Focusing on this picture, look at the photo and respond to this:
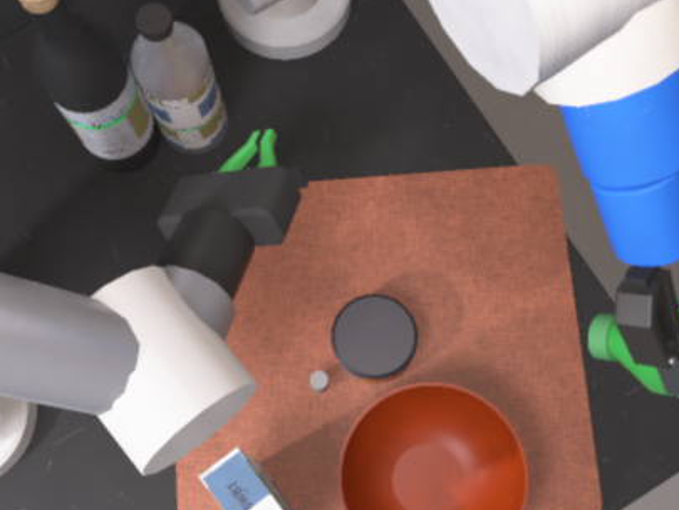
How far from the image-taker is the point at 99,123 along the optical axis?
0.907 metres

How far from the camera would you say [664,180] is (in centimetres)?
48.8

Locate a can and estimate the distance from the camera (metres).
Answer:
(374, 338), 0.936 metres

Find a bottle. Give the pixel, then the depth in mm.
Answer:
[88,78], 839 mm

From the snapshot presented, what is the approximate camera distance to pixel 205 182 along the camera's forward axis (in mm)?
853

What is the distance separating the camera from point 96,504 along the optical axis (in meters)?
0.934

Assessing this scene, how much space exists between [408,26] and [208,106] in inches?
10.10

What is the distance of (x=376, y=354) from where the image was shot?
93.2 cm

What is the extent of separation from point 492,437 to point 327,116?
379 mm

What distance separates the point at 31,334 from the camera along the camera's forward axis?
64.5 centimetres

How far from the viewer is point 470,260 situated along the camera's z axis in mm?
992

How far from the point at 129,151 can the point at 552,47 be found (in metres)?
0.643

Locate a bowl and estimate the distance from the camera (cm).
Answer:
(433, 478), 92.8 cm

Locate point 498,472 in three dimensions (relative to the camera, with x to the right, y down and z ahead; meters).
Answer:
(0.150, 0.205, 0.909)

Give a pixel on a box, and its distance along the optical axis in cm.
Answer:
(253, 505), 75.7 cm

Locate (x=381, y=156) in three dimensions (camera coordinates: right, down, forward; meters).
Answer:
(0.044, -0.103, 1.028)

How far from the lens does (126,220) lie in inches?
39.92
